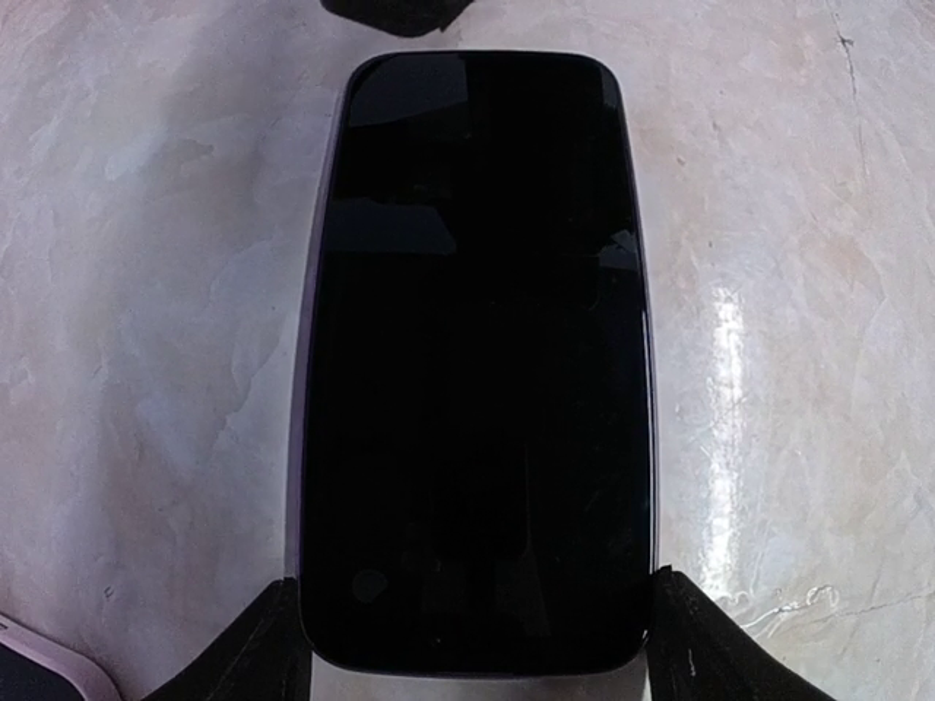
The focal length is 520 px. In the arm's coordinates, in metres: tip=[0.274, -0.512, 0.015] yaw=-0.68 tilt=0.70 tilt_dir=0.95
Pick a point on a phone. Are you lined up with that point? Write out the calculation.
Phone: pixel (478, 536)
Spot straight below the gripper: (475, 607)
Error right in the picture ≈ 0.001 m
Error up in the picture ≈ 0.015 m
Picture right, in the arm's axes = (cos(yaw), sin(yaw)) = (cos(-0.68), sin(-0.68)) = (0.778, -0.629)
Picture up, in the arm's axes = (-sin(yaw), cos(yaw)) = (0.629, 0.778)
Move = error right × picture right + error up × picture up = 0.001 × (0.778, -0.629) + 0.015 × (0.629, 0.778) = (0.010, 0.011) m
Target = tip + move = (0.274, -0.512) + (0.010, 0.011) = (0.284, -0.501) m
Distance to move = √(0.010² + 0.011²) = 0.015 m
Lined up (within 0.02 m)? 0.015 < 0.02, so yes
